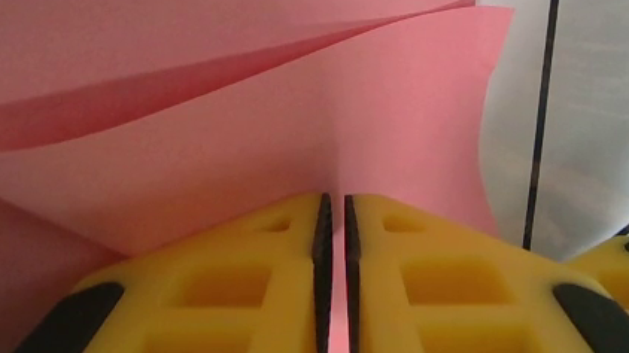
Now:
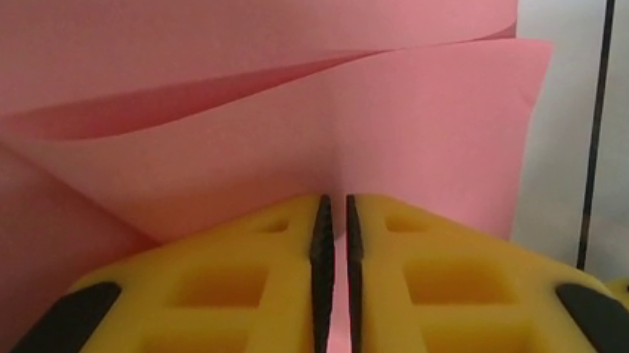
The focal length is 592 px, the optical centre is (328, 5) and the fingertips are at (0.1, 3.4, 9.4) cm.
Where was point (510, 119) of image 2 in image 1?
[472, 87]
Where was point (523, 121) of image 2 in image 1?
[483, 87]
